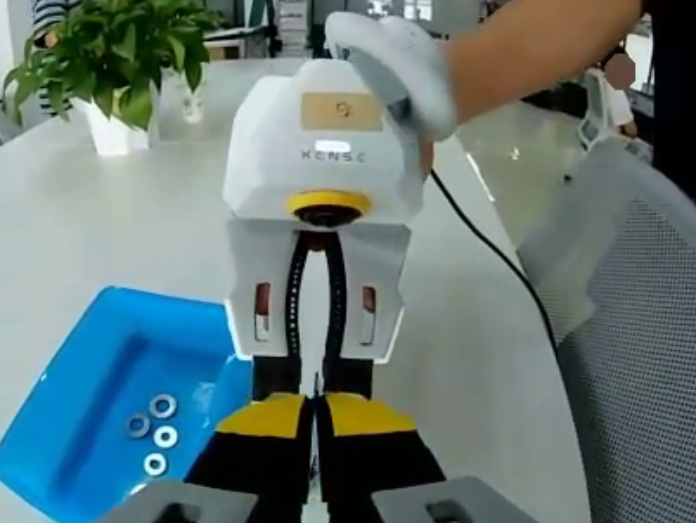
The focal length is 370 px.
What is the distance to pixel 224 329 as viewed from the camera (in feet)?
0.76

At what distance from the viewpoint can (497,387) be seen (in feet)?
0.81

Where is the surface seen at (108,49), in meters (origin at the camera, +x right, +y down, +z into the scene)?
(-0.344, -0.305, 0.380)

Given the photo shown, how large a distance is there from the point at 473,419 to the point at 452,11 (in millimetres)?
6374

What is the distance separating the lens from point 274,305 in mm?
163

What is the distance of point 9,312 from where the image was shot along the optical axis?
247mm

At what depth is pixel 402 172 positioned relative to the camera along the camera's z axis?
0.11 metres

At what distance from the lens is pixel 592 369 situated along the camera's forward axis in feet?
0.84

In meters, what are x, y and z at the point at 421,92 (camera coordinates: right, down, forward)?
(0.026, -0.056, 0.113)

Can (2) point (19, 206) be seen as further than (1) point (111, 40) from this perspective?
Yes

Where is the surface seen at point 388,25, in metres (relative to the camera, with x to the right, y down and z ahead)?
(0.016, -0.082, 0.108)

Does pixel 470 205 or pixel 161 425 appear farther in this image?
pixel 470 205

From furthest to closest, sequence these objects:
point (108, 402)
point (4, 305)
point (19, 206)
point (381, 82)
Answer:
1. point (19, 206)
2. point (4, 305)
3. point (108, 402)
4. point (381, 82)

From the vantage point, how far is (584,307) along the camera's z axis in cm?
29.8

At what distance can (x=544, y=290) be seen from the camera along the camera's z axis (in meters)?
0.36

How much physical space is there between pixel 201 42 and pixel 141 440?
55.9 centimetres

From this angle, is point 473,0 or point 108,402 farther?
point 473,0

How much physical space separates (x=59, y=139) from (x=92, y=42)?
444 mm

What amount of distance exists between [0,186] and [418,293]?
0.76 meters

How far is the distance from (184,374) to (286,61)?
1.55 meters

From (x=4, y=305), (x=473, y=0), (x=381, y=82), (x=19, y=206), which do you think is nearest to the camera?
(x=381, y=82)

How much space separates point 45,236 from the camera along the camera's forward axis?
1.144ft

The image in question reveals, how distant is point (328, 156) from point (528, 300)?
29.2 cm
